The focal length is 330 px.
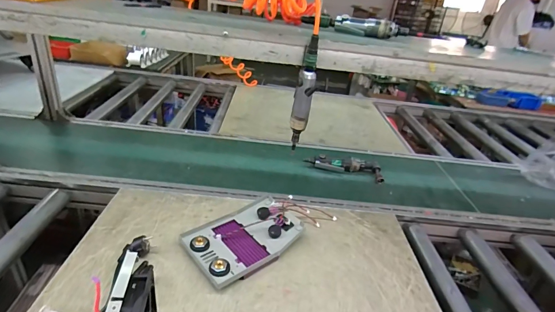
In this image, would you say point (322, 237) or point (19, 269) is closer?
point (322, 237)

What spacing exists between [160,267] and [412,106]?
163.1cm

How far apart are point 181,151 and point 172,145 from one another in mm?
41

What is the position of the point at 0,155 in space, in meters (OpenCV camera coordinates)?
(-0.865, -0.001, 1.025)

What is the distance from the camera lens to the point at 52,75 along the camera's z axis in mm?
1056

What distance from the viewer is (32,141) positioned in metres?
1.076

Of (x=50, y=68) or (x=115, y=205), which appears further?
(x=50, y=68)

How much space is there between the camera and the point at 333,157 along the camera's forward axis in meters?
1.024

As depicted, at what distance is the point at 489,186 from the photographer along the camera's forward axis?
1.054 meters

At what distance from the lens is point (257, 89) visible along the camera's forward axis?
163.9cm

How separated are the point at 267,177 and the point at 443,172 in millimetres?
609

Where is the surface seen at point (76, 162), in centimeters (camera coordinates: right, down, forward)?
(-67.3, 2.2, 110.1)

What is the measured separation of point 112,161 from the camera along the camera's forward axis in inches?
43.51

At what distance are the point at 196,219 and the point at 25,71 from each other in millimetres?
1212

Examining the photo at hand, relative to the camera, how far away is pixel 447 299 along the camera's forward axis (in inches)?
25.94

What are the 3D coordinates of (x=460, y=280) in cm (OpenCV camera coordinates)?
(98.2, 66.5, 175.7)

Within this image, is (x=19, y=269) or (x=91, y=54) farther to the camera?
(x=91, y=54)

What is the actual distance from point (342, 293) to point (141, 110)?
1.044 meters

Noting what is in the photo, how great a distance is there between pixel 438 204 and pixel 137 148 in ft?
3.134

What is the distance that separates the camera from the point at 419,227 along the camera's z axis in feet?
2.838

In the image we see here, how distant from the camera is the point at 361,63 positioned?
0.709 m

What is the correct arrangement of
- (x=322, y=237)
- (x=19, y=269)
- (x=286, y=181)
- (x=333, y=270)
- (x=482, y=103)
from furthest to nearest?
(x=482, y=103) → (x=19, y=269) → (x=286, y=181) → (x=322, y=237) → (x=333, y=270)

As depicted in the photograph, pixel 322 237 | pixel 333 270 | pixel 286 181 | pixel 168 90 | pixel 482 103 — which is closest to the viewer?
pixel 333 270
